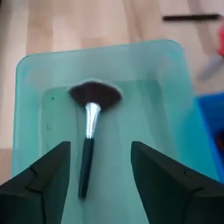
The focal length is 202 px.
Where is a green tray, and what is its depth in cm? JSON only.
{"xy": [169, 112], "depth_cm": 26.0}
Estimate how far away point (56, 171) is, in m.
0.071
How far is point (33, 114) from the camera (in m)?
0.274
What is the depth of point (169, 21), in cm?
31.1
